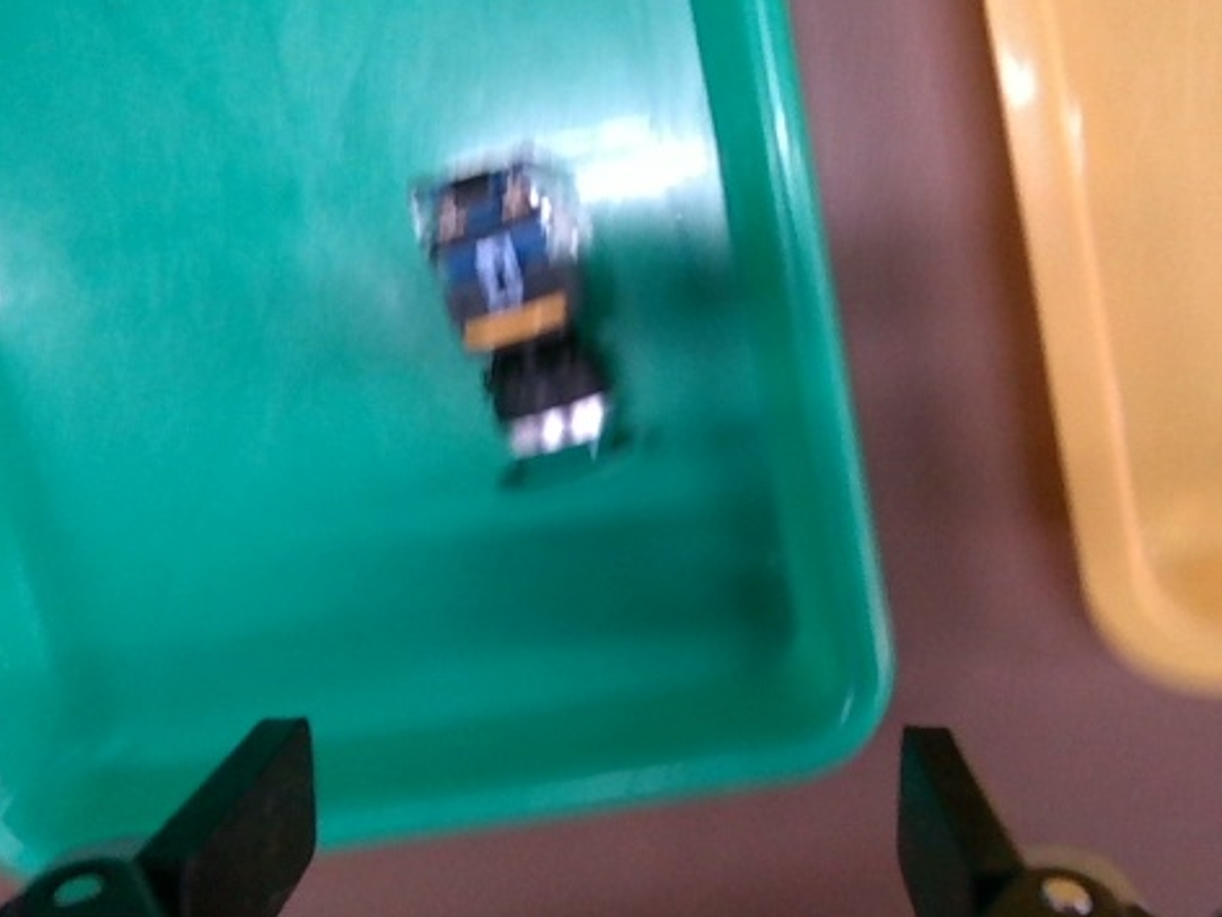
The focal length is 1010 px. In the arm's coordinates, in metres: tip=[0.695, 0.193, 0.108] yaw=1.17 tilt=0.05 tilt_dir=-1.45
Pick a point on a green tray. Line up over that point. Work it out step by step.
Green tray: pixel (177, 14)
Where the gripper would land: (656, 551)
Gap right in the image ≈ -0.119 m
Gap up in the image ≈ 0.142 m
Image right, in the arm's axes = (cos(yaw), sin(yaw)) = (cos(1.17), sin(1.17)) = (0.390, 0.921)
Image up, in the arm's axes = (-sin(yaw), cos(yaw)) = (-0.921, 0.390)
Move = gap right · image right + gap up · image up = -0.119 · (0.390, 0.921) + 0.142 · (-0.921, 0.390) = (-0.177, -0.054) m
Target = tip + move = (0.695, 0.193) + (-0.177, -0.054) = (0.518, 0.139) m
Length of the move = √((-0.177)² + (-0.054)²) = 0.185 m
Lined up to begin with (within 0.02 m)? 0.185 ≥ 0.02, so no
